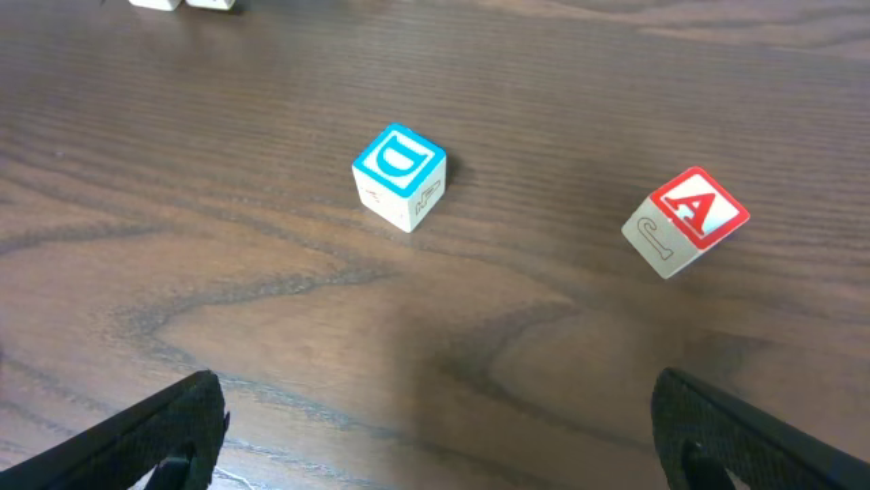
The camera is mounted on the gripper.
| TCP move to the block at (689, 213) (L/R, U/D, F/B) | 10.1 centimeters to the right, then 1.0 centimeters up, then 9.1 centimeters forward |
